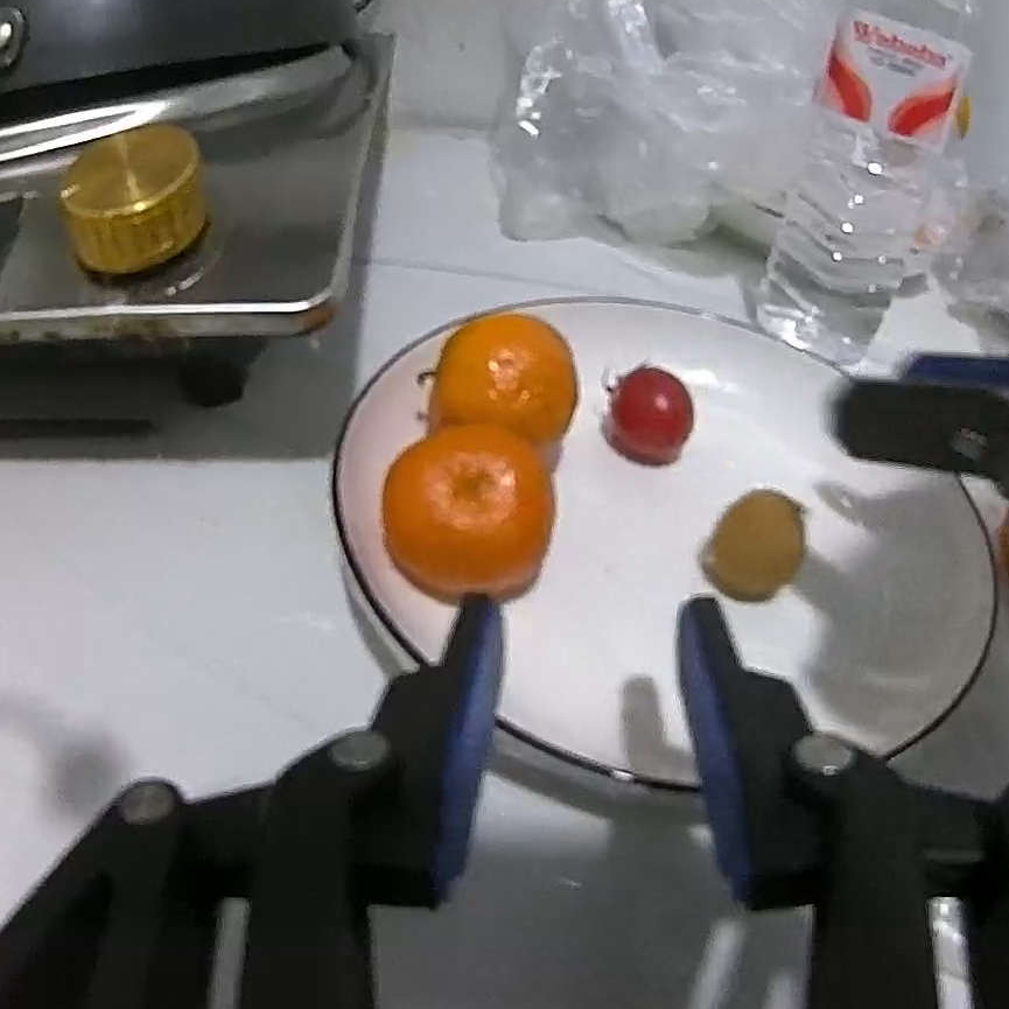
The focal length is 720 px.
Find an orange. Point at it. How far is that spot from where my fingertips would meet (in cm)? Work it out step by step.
Where the fingertips would meet: at (580, 626), depth ≈ 13.1 cm
Orange: at (468, 504), depth ≈ 14.9 cm
Forward = object depth - fingertip depth = 14.9 - 13.1 = 1.8 cm
Right of the fingertips ≈ -2.4 cm
Down from the fingertips ≈ -2.1 cm
Straight-line distance = √(forward² + right² + down²) = √(1.8² + (-2.4)² + (-2.1)²) = 3.7 cm
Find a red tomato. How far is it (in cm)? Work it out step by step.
Position in the image: (649, 405)
Edges: (641, 462), (658, 368)
Span in pixels = √((658 - 641)² + (462 - 368)²) = 96 px
Real span ≈ 2.8 cm
Depth = focal length · real span / span in pixels = 720 · 2.8 / 96 = 21.0 cm
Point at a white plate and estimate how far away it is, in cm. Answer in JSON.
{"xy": [882, 625], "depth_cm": 17.5}
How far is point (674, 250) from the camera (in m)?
0.38
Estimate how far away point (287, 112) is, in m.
0.23
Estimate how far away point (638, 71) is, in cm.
29.6
